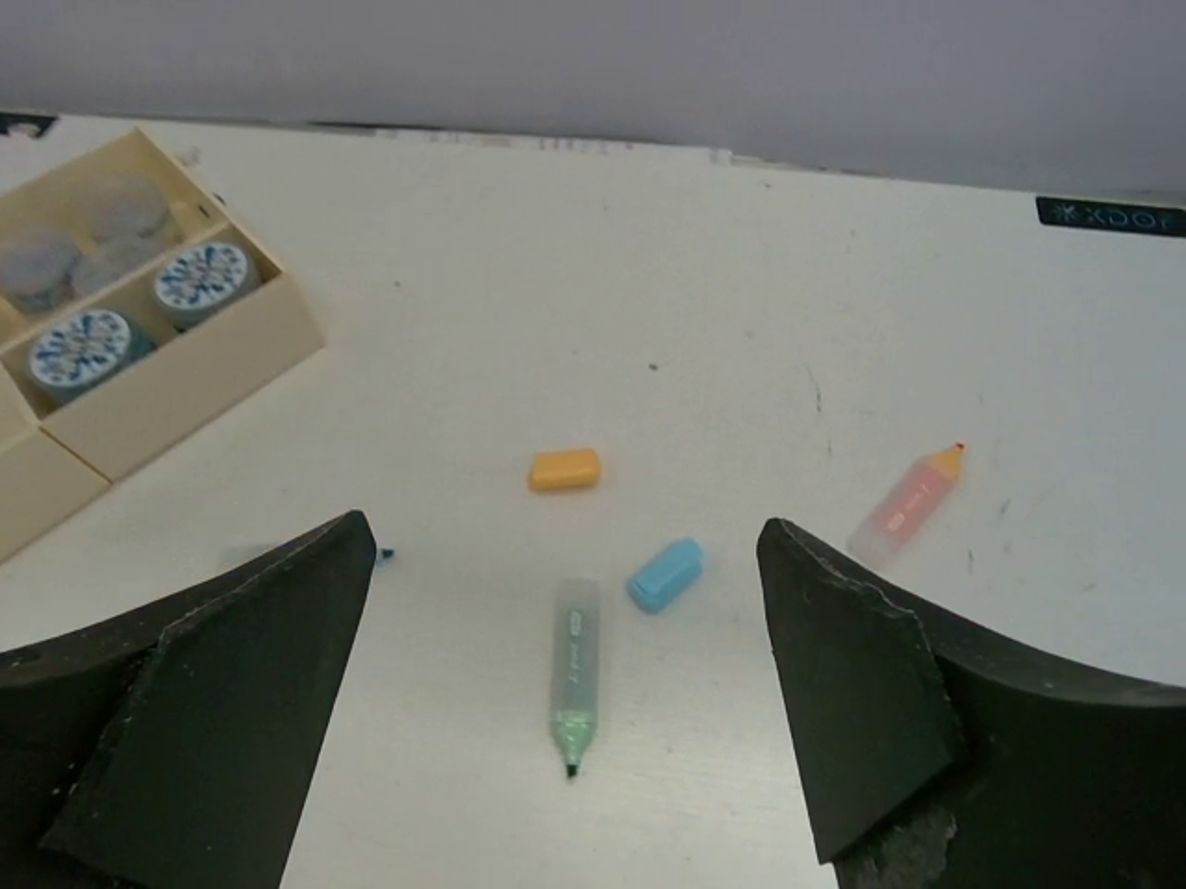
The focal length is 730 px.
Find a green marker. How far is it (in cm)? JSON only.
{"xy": [569, 671], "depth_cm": 38.2}
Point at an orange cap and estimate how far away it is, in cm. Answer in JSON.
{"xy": [564, 469], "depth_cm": 43.9}
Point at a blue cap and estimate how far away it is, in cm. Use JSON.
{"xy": [666, 576], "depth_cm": 40.1}
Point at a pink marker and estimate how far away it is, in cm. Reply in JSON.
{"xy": [908, 502], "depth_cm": 42.3}
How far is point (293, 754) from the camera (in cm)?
11.5
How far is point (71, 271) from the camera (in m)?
0.504
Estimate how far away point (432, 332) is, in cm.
52.1
